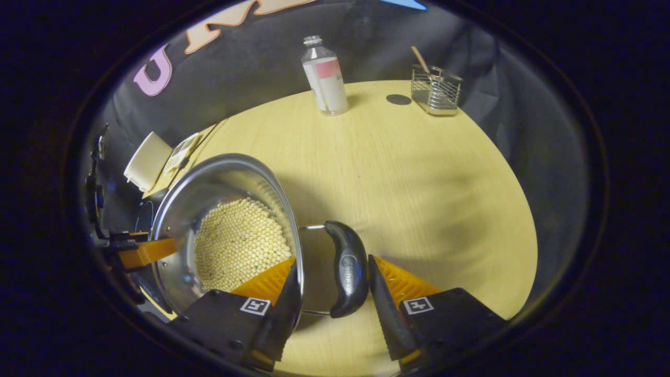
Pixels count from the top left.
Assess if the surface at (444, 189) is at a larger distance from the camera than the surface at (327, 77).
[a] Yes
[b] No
b
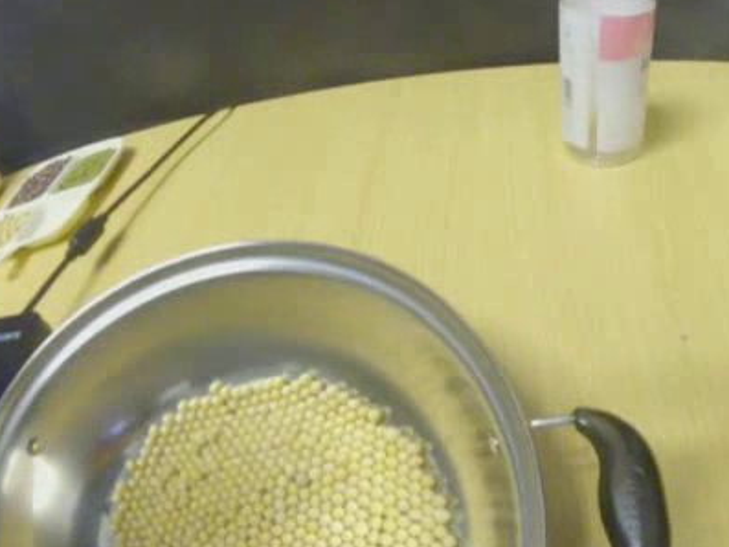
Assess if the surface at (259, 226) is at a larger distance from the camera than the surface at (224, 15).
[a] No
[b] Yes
a
